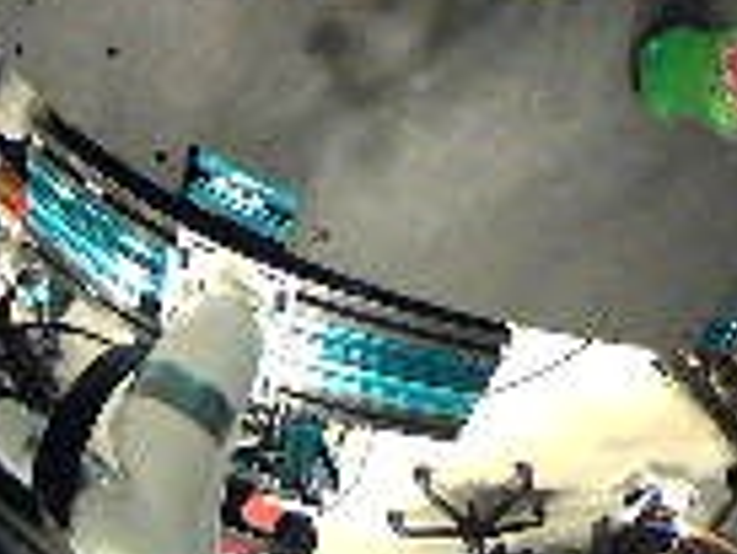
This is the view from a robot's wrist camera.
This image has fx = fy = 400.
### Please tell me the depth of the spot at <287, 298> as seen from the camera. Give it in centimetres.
It's roughly 48.8 cm from the lens.

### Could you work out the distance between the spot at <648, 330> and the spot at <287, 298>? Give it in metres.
My estimate is 0.375 m.

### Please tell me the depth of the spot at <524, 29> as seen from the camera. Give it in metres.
0.243 m, roughly.

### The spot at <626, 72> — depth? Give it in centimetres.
Approximately 24.5 cm.

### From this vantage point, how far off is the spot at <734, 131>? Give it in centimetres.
The camera is 15.5 cm from the spot at <734, 131>.

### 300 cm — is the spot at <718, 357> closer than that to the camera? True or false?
true

